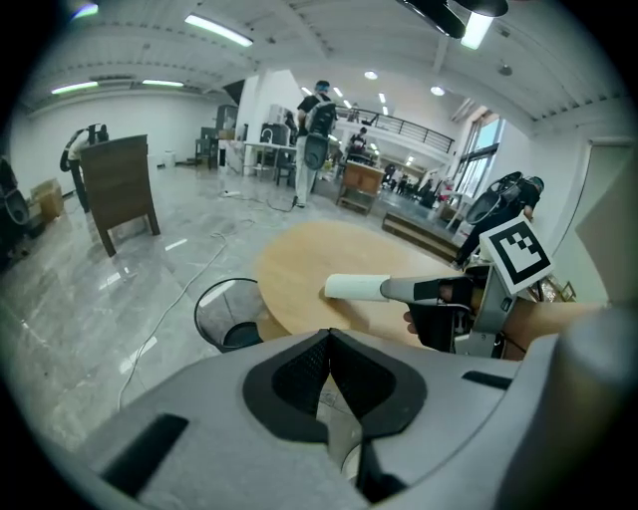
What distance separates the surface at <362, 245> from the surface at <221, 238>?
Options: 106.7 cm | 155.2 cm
106.7 cm
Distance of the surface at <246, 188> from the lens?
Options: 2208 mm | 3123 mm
2208 mm
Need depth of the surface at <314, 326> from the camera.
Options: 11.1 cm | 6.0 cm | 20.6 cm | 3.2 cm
20.6 cm
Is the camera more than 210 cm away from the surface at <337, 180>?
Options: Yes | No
Yes
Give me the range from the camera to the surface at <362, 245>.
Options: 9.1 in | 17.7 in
17.7 in
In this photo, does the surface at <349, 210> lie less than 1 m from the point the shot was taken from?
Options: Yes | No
No
